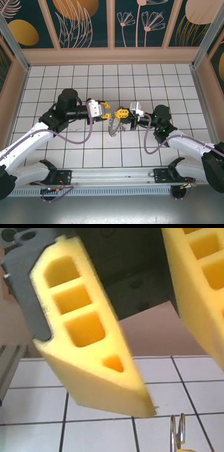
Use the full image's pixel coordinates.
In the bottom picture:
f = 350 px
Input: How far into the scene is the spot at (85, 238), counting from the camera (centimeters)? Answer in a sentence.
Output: The estimated depth of the spot at (85, 238) from the camera is 15.0cm.
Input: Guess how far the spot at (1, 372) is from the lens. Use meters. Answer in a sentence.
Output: The camera is separated from the spot at (1, 372) by 0.659m.
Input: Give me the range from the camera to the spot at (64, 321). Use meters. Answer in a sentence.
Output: The z-distance from the camera to the spot at (64, 321) is 0.113m.
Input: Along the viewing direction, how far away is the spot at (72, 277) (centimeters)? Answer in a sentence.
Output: The depth of the spot at (72, 277) is 13.0cm.
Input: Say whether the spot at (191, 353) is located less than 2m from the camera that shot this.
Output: Yes
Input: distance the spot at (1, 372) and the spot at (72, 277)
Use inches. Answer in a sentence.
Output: The spot at (72, 277) lies at a distance from the spot at (1, 372) of about 22.3in.
